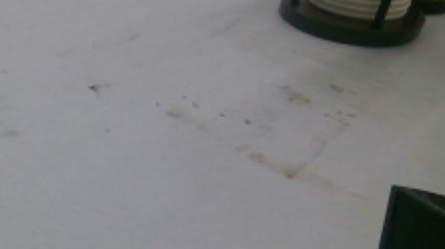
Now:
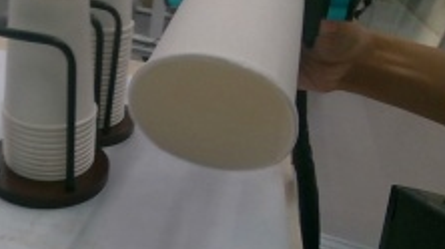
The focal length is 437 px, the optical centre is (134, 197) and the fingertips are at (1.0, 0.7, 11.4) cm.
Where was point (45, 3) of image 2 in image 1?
out of view
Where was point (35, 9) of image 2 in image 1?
out of view
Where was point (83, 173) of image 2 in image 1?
[394, 18]
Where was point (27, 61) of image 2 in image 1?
out of view
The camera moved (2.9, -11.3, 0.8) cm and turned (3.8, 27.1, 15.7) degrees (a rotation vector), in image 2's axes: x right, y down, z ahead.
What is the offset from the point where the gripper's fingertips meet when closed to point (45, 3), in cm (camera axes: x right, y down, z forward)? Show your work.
Match in image 1: out of view, so can't triangulate
Estimated depth ~ 28.4 cm
Right of the camera = (x - centre x) * depth / focal length = (45 - 134) * 28.4 / 437 = -5.8 cm
Down from the camera = (y - centre y) * depth / focal length = (3 - 197) * 28.4 / 437 = -12.6 cm
From the fingertips = (right, down, depth) - fingertips = (-5.8, -12.6, 28.4) - (1.0, 0.7, 11.4) = (-6.8, -13.3, 17.0) cm
Between the fingers? no
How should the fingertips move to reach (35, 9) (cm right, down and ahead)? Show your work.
Match in image 1: out of view, so can't triangulate
Estimated depth ~ 28.6 cm
Right of the camera = (x - centre x) * depth / focal length = (35 - 134) * 28.6 / 437 = -6.5 cm
Down from the camera = (y - centre y) * depth / focal length = (9 - 197) * 28.6 / 437 = -12.3 cm
From the fingertips = (right, down, depth) - fingertips = (-6.5, -12.3, 28.6) - (1.0, 0.7, 11.4) = (-7.5, -13.0, 17.2) cm
Between the fingers? no
